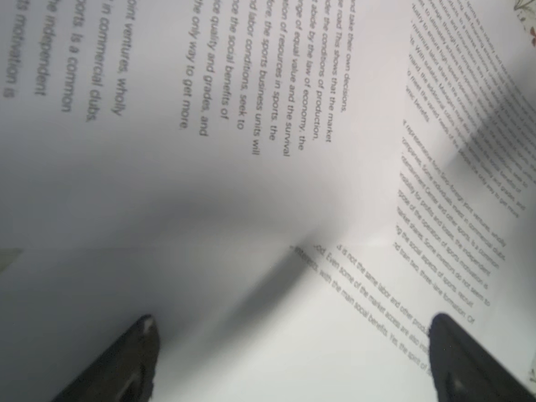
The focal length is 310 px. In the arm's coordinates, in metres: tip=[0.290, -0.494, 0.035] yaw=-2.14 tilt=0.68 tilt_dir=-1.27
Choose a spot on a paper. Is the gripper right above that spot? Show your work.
Paper: pixel (293, 332)
Going straight down, the gripper lands at: (260, 304)
Offset right in the image: about 0.014 m
Offset up in the image: about -0.013 m
Image right, in the arm's axes = (cos(yaw), sin(yaw)) = (cos(-2.14), sin(-2.14)) = (-0.539, -0.842)
Image up, in the arm's axes = (-sin(yaw), cos(yaw)) = (0.842, -0.539)
Move = offset right * image right + offset up * image up = 0.014 * (-0.539, -0.842) + (-0.013) * (0.842, -0.539) = (-0.018, -0.005) m
New position = tip + move = (0.290, -0.494) + (-0.018, -0.005) = (0.272, -0.499) m
Length of the move = sqrt((-0.018)^2 + (-0.005)^2) = 0.019 m
Lined up (within 0.02 m)? 0.019 < 0.02, so yes
